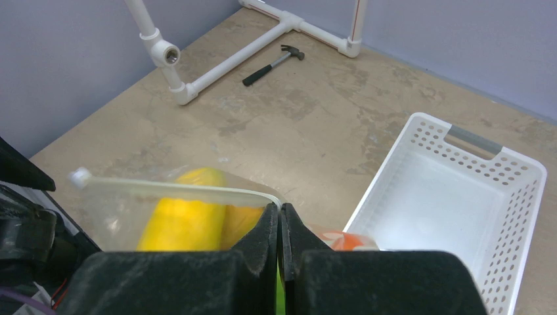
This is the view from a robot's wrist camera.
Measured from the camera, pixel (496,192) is 49 centimetres away.
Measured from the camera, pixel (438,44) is 63 centimetres away.
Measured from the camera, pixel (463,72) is 64 centimetres away.
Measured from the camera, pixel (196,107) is 62 centimetres away.
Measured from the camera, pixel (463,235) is 45 centimetres away.
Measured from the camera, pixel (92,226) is 49 centimetres away.
